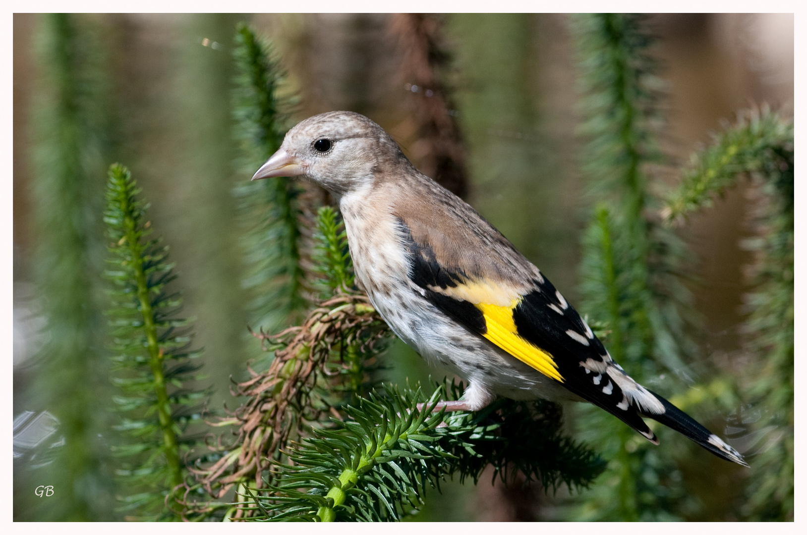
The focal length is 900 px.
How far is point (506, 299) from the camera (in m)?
0.191
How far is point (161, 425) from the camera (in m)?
0.178
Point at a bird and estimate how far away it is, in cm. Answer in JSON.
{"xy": [462, 285], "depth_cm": 19.2}
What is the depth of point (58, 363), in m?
0.222
